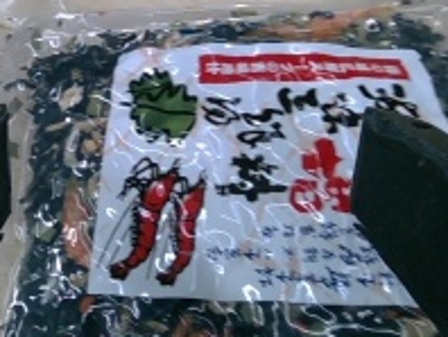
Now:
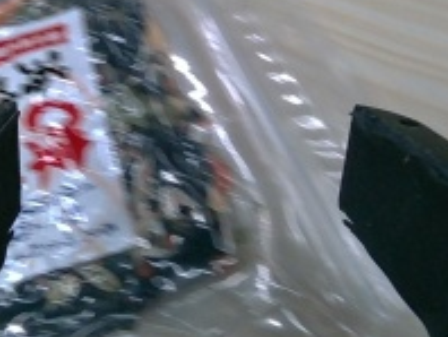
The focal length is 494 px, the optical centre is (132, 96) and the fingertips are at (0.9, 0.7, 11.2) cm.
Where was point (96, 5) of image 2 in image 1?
[439, 54]
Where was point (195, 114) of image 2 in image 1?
out of view
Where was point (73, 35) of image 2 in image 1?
[416, 75]
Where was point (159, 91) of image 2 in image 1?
out of view
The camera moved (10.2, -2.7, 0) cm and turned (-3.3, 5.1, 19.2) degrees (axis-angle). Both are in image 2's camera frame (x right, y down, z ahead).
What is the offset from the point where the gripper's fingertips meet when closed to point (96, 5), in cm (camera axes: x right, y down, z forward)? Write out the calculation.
Match in image 1: (439, 54)
Lens distortion: small
Corrected for the turn = (439, 54) rotated by (3.3, -5.1, -19.2) degrees = (351, -60)
Disparity in x = 351 - 96 = 255 px
Pixels from centre = 351 - 132 = 219 px
Depth = (focal length · move right - pixels from centre · move ahead) / disparity = (494 · 10.2 - 219 · 0) / 255 = (5038.8 - 0) / 255 = 5038.8 / 255 = 19.8 cm
Right of the camera = (x - centre x) · depth / focal length = (96 - 132) · 19.8 / 494 = -1.4 cm
Down from the camera = (y - centre y) · depth / focal length = (5 - 96) · 19.8 / 494 = -3.6 cm
Offset = (right, down, depth) - fingertips = (-1.4, -3.6, 19.8) - (0.9, 0.7, 11.2) = (-2.3, -4.3, 8.6) cm
Between the fingers? no
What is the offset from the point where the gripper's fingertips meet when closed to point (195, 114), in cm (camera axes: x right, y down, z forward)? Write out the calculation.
Match in image 1: out of view, so can't triangulate
Depth by eye ≈ 16.6 cm
Right of the camera = (x - centre x) · depth / focal length = (195 - 132) · 16.6 / 494 = 2.1 cm
Down from the camera = (y - centre y) · depth / focal length = (114 - 96) · 16.6 / 494 = 0.6 cm
Offset = (right, down, depth) - fingertips = (2.1, 0.6, 16.6) - (0.9, 0.7, 11.2) = (1.2, -0.1, 5.4) cm
Between the fingers? no
